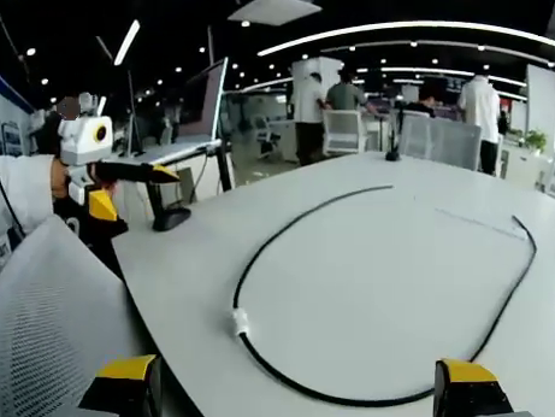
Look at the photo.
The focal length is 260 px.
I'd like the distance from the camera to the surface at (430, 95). Around 2.65 m
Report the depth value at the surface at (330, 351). Around 0.21 m
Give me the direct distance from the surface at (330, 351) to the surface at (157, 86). Around 5.62 m
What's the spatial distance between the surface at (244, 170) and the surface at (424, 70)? Around 4.51 m
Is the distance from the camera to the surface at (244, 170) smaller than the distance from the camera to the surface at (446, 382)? No
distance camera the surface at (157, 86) Around 4.43 m
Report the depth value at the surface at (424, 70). Around 4.40 m
